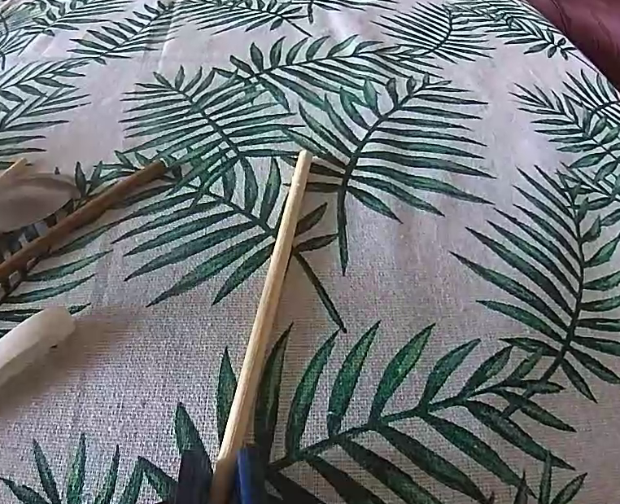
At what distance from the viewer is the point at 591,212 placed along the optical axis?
0.20 metres

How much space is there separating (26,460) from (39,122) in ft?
0.60

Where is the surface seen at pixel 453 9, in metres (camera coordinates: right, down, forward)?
(0.117, -0.191, 0.348)

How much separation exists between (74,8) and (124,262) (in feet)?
1.03

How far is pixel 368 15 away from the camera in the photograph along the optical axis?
12.63 inches

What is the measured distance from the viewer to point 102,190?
19.1 cm

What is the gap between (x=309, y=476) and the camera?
119mm

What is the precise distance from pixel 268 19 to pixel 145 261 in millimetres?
214

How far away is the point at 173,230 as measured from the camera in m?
0.18

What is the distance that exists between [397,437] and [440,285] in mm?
56

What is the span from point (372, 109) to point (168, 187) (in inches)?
4.12

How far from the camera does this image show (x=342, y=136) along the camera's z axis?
0.22 metres

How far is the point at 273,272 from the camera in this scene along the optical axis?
0.526 feet

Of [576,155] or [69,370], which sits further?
[576,155]

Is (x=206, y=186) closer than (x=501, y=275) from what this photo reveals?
No

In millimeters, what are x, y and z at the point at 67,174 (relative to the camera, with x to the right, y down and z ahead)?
(-103, -37, 199)

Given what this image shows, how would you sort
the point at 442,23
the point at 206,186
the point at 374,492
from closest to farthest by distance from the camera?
the point at 374,492, the point at 206,186, the point at 442,23

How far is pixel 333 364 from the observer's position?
0.467 ft

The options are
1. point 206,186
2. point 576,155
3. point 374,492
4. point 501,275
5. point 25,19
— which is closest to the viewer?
point 374,492

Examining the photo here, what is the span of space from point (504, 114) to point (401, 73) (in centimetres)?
5.9

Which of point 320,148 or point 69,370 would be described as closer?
point 69,370

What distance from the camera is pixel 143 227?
17.7 cm

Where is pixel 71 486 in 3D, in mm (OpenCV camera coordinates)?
(-63, 62, 112)
